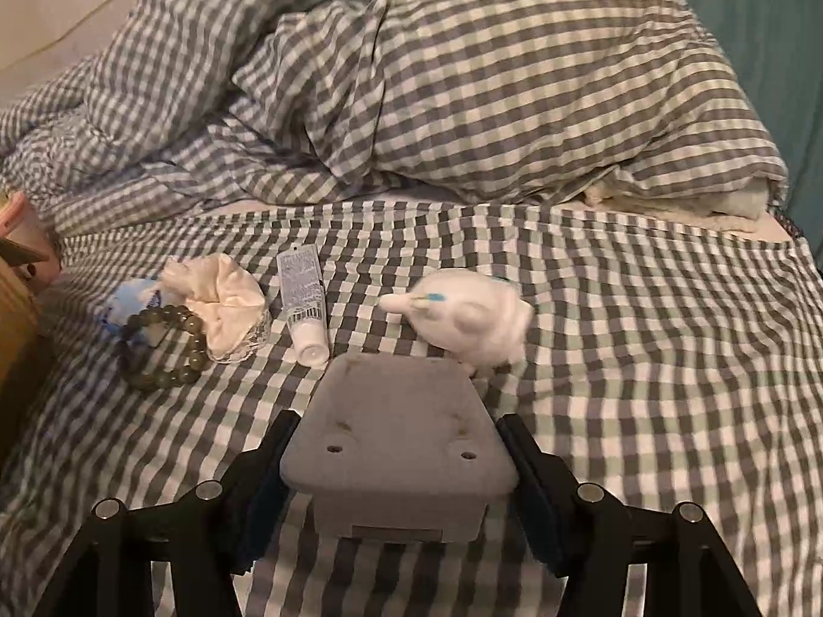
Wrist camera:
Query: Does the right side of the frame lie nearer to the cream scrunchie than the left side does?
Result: no
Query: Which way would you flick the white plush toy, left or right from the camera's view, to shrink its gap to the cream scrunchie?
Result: left
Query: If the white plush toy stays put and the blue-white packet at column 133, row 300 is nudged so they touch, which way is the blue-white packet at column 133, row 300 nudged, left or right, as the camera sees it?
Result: right
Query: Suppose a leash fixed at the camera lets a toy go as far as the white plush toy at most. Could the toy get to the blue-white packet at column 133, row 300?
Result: no
